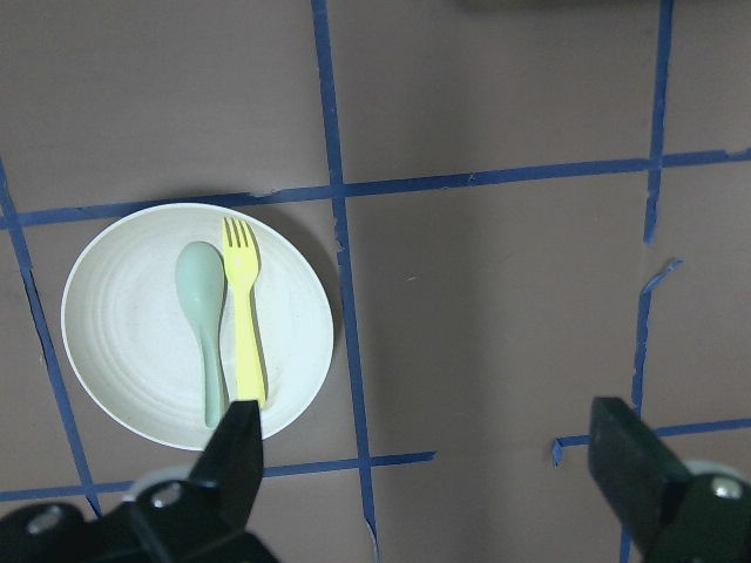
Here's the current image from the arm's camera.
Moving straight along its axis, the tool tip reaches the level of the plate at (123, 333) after 26cm.
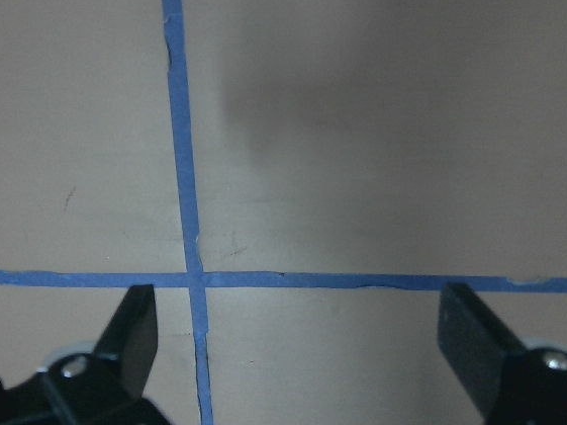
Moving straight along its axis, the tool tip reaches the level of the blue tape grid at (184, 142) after 10cm.
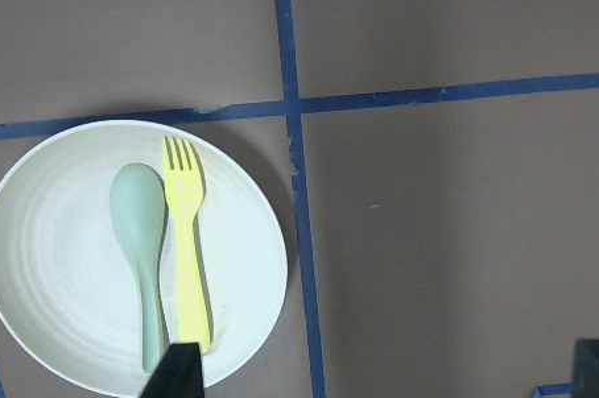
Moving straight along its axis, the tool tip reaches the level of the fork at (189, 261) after 26cm.
